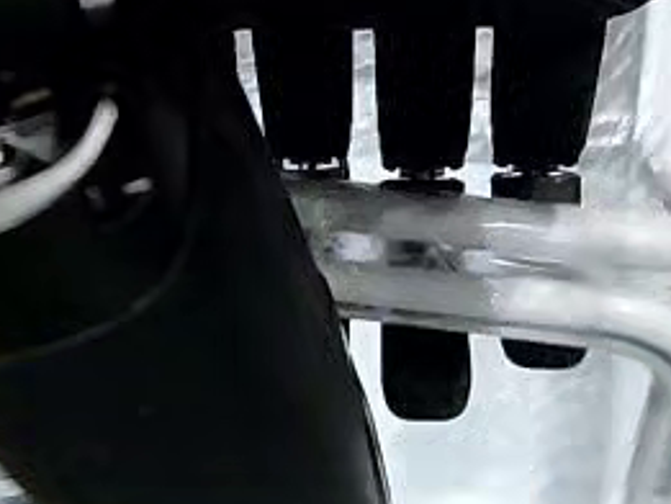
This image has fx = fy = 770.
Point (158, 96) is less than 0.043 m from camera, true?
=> No
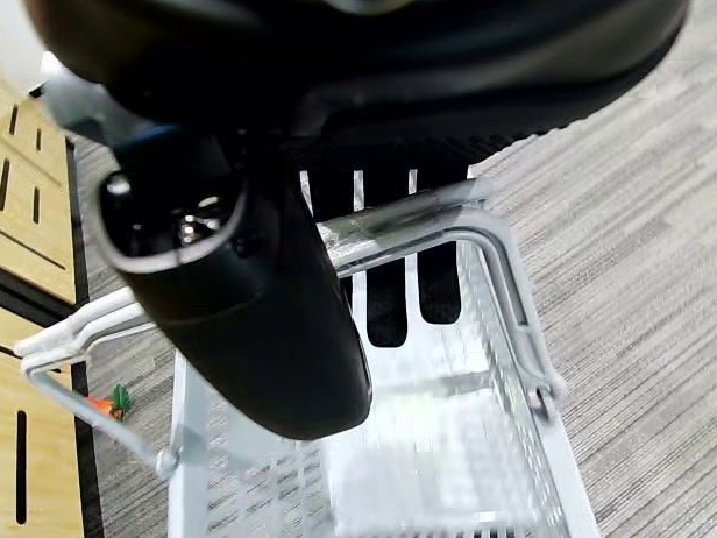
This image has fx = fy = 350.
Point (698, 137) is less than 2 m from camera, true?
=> Yes
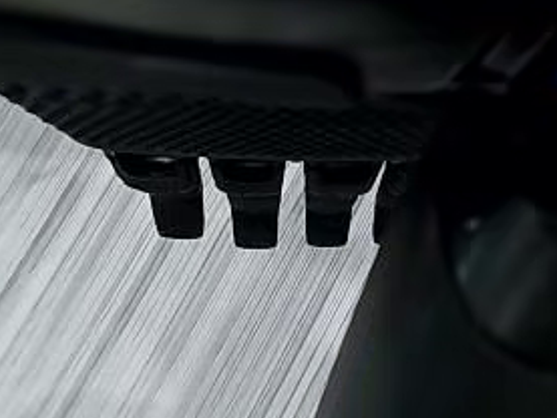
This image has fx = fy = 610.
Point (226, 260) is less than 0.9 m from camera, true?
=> Yes
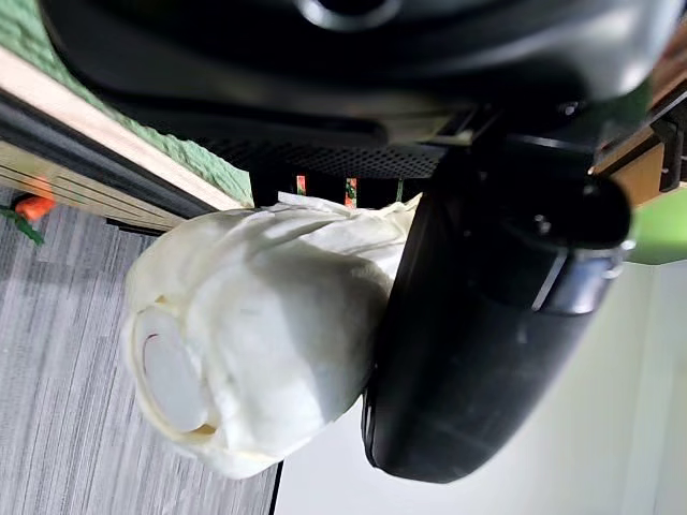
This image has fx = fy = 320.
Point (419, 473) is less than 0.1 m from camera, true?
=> Yes
